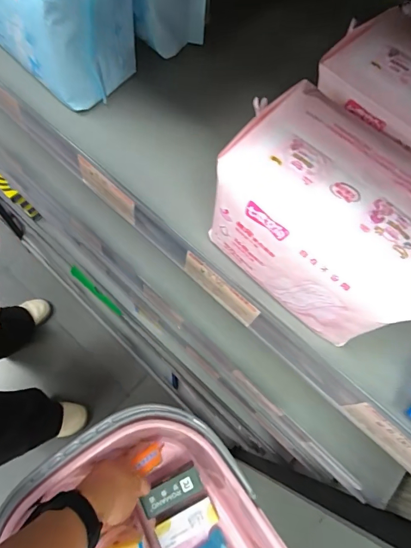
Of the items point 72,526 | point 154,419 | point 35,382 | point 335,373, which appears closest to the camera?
point 335,373

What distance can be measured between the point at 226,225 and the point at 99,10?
0.157 m

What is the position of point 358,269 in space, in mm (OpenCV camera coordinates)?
(60, -3, 162)

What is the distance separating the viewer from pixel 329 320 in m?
0.196

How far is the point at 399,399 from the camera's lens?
0.225m

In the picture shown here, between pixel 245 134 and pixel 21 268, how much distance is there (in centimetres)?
123.9

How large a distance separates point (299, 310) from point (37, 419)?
88.0 cm

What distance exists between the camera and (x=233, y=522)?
25.72 inches

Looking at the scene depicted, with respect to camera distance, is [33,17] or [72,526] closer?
[33,17]

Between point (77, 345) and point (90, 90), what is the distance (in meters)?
1.048

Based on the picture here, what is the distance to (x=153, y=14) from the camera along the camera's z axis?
0.876ft

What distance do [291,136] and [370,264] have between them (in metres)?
0.065

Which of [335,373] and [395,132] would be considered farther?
[335,373]

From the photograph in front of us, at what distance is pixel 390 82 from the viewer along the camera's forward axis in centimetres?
19.9

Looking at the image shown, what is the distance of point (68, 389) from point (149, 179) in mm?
1046

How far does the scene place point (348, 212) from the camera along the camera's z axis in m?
0.164

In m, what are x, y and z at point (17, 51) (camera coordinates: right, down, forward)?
(-0.138, -0.164, 0.255)

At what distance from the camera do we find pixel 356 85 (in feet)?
0.661

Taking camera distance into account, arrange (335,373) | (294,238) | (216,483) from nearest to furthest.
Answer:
(294,238)
(335,373)
(216,483)

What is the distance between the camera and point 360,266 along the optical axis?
16.1cm

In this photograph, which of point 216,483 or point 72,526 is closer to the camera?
point 72,526

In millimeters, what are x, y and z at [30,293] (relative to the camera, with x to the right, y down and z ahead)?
(-596, 63, 1239)

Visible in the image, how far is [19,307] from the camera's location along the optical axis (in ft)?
3.765
